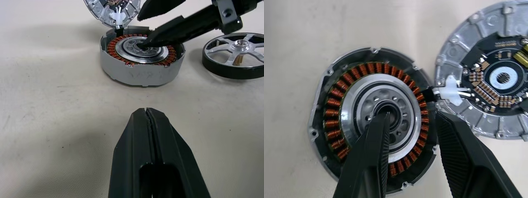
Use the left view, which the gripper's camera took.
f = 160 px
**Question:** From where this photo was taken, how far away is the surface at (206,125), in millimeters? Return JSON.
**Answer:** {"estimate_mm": 142}

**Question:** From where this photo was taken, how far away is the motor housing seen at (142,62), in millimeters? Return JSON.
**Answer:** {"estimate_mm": 162}

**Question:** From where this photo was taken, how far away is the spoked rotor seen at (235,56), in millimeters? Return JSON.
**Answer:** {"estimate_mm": 183}

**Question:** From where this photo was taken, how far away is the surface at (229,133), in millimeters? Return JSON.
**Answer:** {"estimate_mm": 137}

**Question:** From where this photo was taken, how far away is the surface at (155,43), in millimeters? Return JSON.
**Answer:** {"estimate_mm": 165}

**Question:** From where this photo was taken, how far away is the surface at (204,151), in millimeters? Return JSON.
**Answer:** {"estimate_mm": 125}

